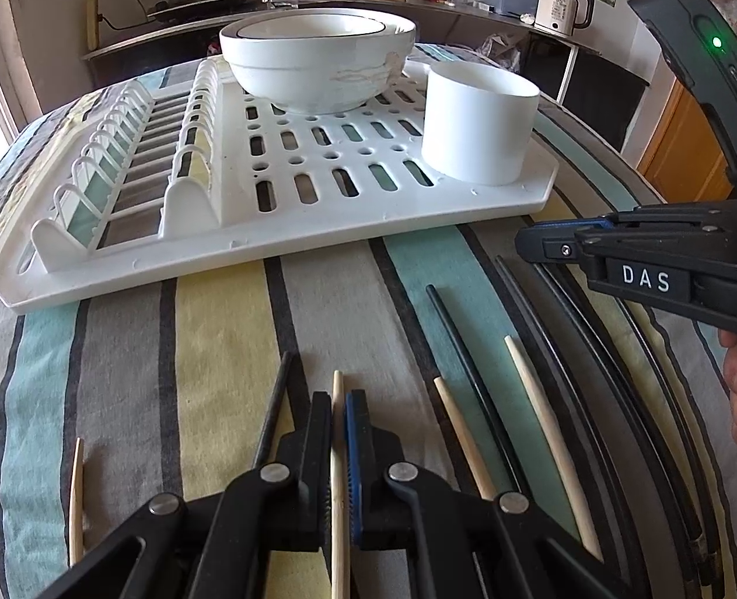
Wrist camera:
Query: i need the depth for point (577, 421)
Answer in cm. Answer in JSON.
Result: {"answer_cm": 13.0}
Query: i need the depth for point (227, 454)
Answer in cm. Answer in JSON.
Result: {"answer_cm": 11.2}
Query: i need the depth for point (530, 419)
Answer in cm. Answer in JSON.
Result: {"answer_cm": 12.9}
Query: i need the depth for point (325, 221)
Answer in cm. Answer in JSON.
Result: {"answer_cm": 17.1}
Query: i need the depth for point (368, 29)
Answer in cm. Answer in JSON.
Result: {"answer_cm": 23.9}
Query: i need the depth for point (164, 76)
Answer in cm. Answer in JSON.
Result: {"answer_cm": 34.7}
